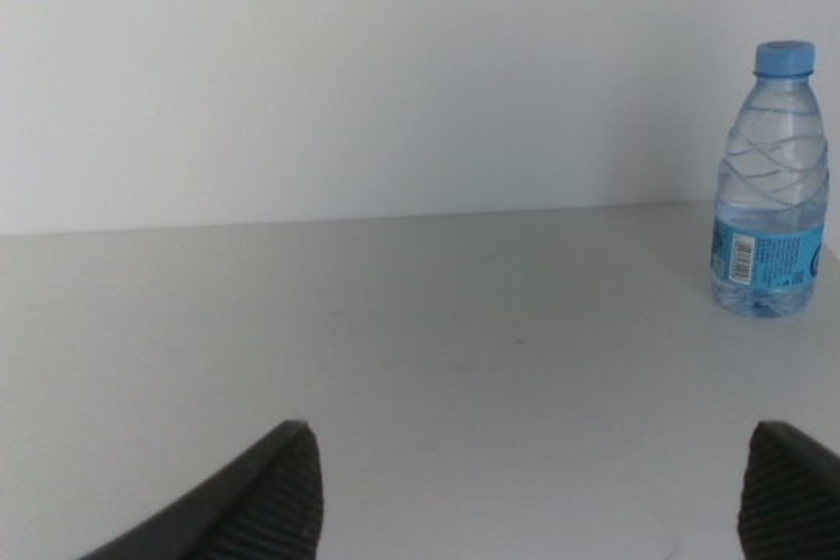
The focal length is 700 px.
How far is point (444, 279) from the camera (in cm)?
54.0
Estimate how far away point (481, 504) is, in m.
0.328
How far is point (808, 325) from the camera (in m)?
0.445
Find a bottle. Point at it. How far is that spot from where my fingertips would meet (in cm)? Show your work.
Where the fingertips would meet: at (531, 473), depth ≈ 11.9 cm
Bottle: at (772, 185), depth ≈ 40.6 cm
Ahead = object depth − fingertip depth = 40.6 − 11.9 = 28.7 cm
Right of the fingertips ≈ 15.7 cm
Down from the fingertips ≈ -8.8 cm
Distance = √(ahead² + right² + down²) = √(28.7² + 15.7² + (-8.8)²) = 33.9 cm
